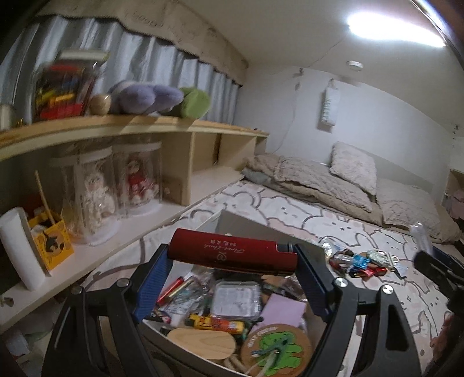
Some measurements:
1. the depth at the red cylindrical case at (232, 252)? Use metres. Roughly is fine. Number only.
0.10
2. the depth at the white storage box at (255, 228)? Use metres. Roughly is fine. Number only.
0.40
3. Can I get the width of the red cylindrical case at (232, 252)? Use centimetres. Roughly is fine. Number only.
2
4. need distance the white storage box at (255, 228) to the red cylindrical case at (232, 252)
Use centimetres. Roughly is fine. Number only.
30
